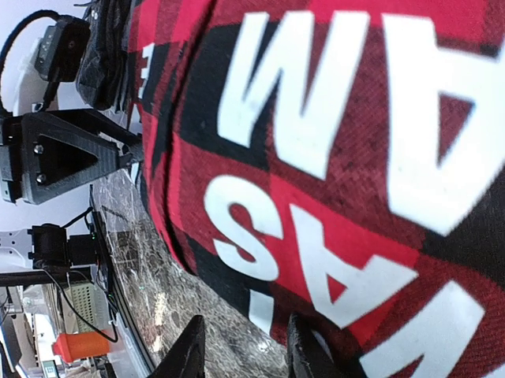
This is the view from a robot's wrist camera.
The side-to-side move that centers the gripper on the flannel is 10 mm right.
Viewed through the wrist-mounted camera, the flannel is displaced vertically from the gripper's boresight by 47 mm up.
